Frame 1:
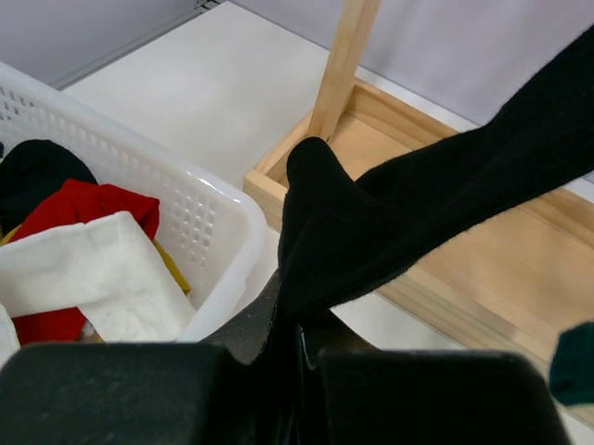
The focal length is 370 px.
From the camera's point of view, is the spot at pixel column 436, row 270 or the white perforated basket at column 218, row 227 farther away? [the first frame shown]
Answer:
As for the white perforated basket at column 218, row 227 and the spot at pixel column 436, row 270, the farther away is the spot at pixel column 436, row 270.
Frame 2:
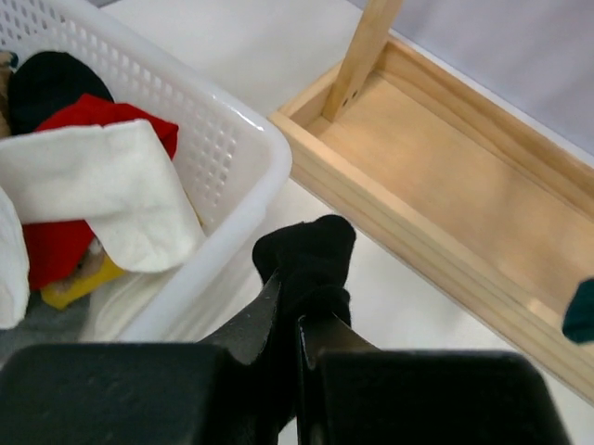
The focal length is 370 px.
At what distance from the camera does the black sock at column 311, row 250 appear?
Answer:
The range from the camera to the black sock at column 311, row 250 is 11.5 cm.
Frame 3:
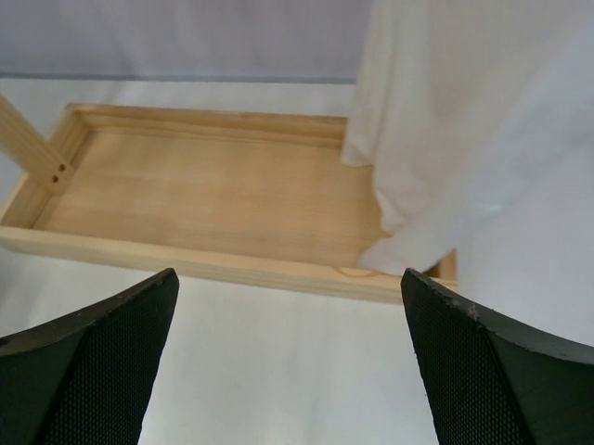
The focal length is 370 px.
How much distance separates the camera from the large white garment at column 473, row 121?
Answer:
Along the camera's viewing axis, the large white garment at column 473, row 121 is 22.8 cm out.
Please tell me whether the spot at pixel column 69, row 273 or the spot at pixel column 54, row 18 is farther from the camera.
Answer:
Comparing how far the spot at pixel column 69, row 273 and the spot at pixel column 54, row 18 are from the camera, the farther is the spot at pixel column 54, row 18.
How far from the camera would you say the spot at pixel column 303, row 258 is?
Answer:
The spot at pixel column 303, row 258 has a depth from the camera of 44.7 cm.
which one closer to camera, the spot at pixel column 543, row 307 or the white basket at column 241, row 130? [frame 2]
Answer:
Comparing the spot at pixel column 543, row 307 with the white basket at column 241, row 130, the nearer to the camera is the white basket at column 241, row 130.
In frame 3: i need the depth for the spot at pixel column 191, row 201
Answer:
From the lens, the spot at pixel column 191, row 201 is about 50.6 cm away.
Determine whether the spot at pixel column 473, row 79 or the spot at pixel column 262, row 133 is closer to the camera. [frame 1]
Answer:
Of the spot at pixel column 473, row 79 and the spot at pixel column 262, row 133, the camera is closer to the spot at pixel column 262, row 133.
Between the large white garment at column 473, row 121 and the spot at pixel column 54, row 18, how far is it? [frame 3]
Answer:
Measured in 3D, the distance from the spot at pixel column 54, row 18 to the large white garment at column 473, row 121 is 70.5 cm.
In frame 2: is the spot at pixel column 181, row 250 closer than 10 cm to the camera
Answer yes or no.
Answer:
no
